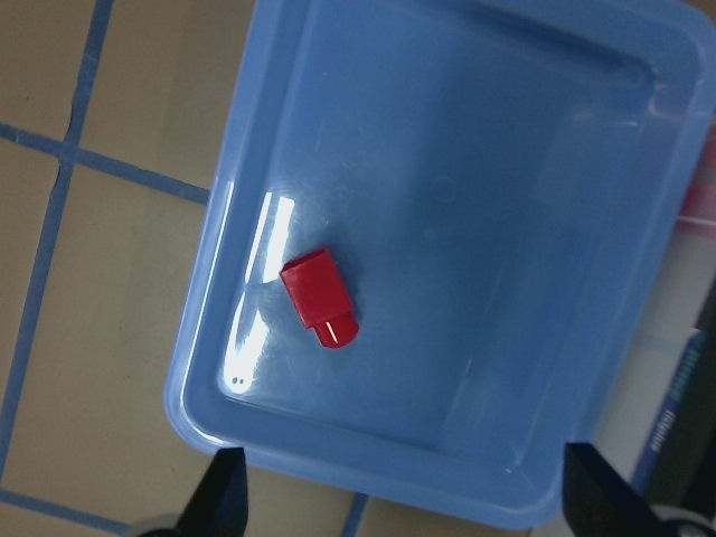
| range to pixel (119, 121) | 33.3 cm |
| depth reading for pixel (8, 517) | 37.8 cm |
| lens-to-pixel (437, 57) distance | 32.7 cm |
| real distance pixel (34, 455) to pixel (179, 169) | 23.1 cm |
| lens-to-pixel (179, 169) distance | 34.0 cm |
